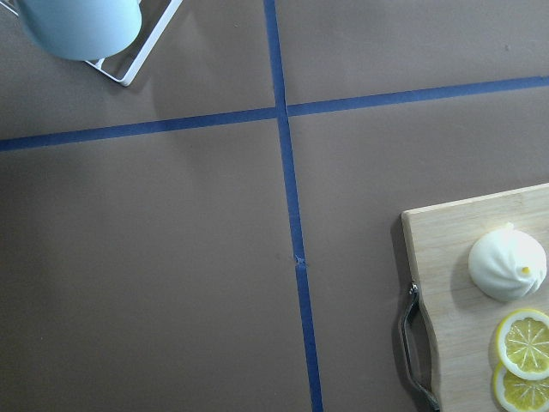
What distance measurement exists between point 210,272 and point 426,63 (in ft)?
0.874

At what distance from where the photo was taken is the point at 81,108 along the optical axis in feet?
1.149

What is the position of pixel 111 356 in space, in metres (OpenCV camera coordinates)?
(-0.145, 0.131, 0.353)

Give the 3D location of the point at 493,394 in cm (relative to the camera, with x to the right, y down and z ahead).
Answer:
(18.9, 16.1, 34.3)

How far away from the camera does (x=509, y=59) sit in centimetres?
35.4

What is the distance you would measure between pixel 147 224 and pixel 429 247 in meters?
0.245

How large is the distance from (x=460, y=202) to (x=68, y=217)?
0.342 meters

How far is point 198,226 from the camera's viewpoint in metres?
0.353

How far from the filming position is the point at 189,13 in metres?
0.350

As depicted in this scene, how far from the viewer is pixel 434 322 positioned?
0.342 m

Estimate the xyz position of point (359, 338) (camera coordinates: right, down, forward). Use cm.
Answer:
(7.6, 11.6, 35.6)

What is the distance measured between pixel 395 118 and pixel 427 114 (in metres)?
0.028

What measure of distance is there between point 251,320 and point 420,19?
0.306 metres

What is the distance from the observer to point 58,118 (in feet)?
1.148

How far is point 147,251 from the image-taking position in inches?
13.89

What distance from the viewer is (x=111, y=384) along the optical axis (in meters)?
0.353

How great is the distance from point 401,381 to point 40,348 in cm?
32.2

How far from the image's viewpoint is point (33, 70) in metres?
0.349
